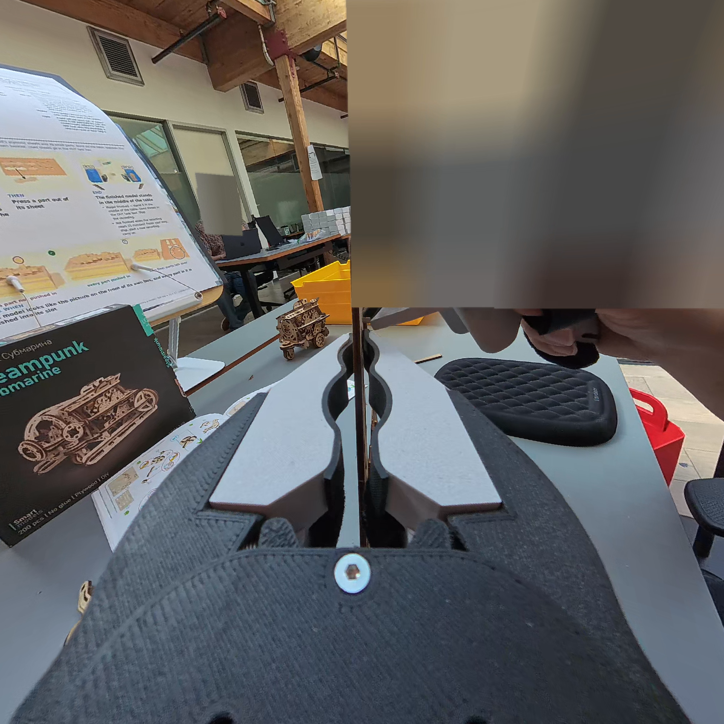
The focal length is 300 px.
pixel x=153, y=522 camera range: 62mm
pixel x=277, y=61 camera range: 4013mm
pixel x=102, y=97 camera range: 3346mm
